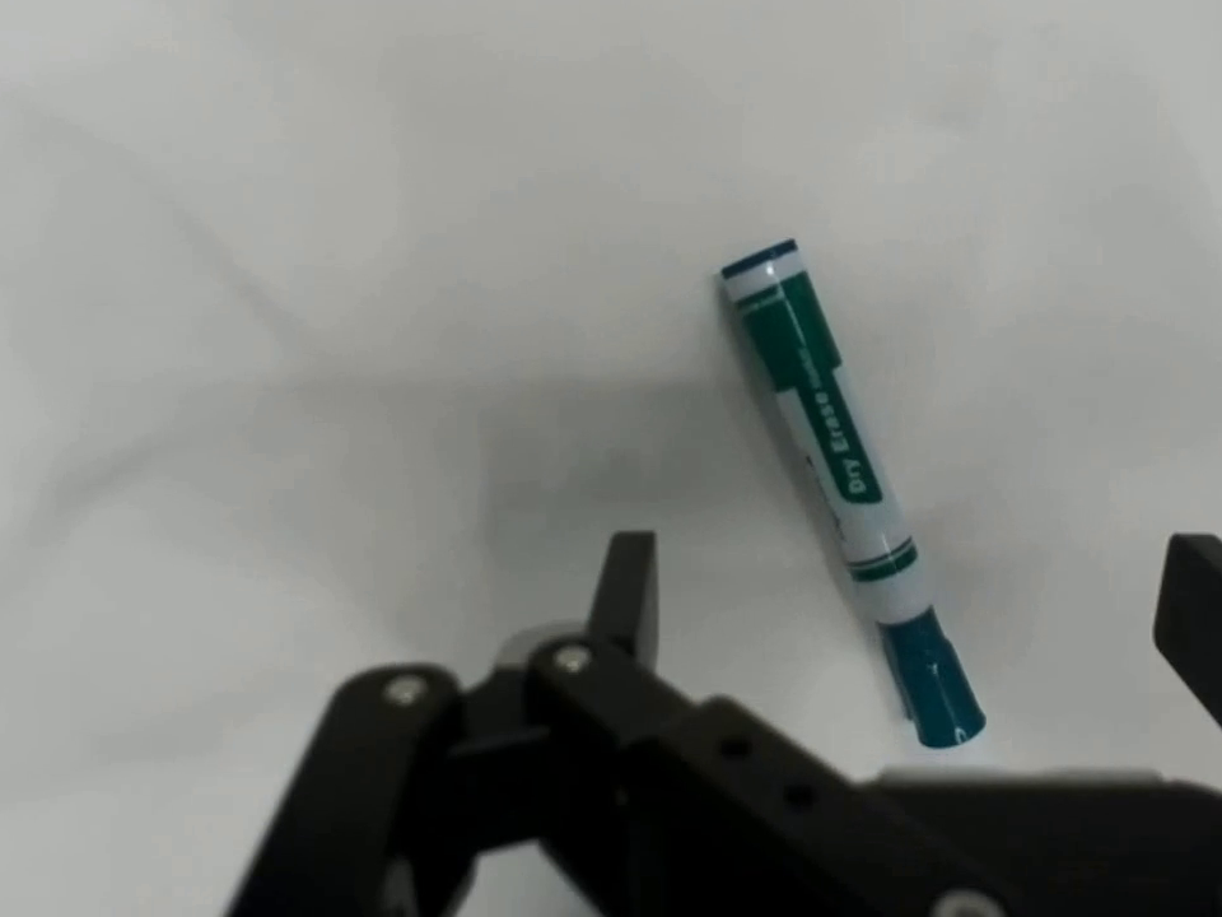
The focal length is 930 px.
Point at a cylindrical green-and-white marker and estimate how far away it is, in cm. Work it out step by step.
Pixel: (830, 470)
Edge pixels: (755, 254), (952, 745)
Size in pixels = sqrt((952 - 755)^2 + (745 - 254)^2) = 529 px
Real size ≈ 13.0 cm
Depth = focal length * real size / size in pixels = 930 * 13.0 / 529 = 22.9 cm
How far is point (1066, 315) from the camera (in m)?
0.24
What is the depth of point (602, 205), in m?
0.23
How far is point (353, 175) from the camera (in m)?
0.23
